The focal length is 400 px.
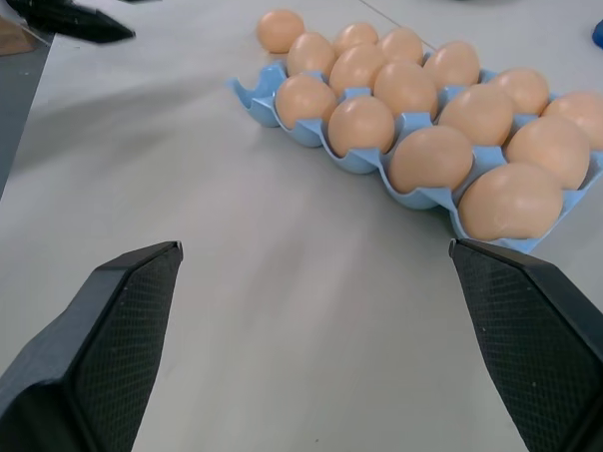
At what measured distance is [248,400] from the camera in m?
0.166

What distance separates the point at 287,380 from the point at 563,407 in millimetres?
124

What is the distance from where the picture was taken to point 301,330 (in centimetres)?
18.6

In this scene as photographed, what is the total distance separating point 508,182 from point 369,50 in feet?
0.500

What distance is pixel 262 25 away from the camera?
0.374m

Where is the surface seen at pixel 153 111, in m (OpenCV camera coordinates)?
(-0.126, -0.098, 0.332)

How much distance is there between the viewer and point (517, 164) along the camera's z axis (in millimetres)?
189

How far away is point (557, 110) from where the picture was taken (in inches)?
9.13

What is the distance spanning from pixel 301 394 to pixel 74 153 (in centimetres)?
25.3

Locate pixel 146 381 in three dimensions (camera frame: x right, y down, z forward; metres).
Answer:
(-0.031, 0.031, 0.077)

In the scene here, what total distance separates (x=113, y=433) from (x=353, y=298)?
0.471 ft

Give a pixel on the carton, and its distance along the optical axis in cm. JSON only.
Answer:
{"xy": [262, 105], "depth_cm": 27.1}

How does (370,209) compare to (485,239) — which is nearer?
(485,239)

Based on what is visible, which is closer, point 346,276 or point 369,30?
point 346,276

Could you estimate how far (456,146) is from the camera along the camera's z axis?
201mm

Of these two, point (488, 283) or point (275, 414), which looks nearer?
point (488, 283)

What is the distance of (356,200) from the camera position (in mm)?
249

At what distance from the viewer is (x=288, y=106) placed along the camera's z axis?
10.20 inches
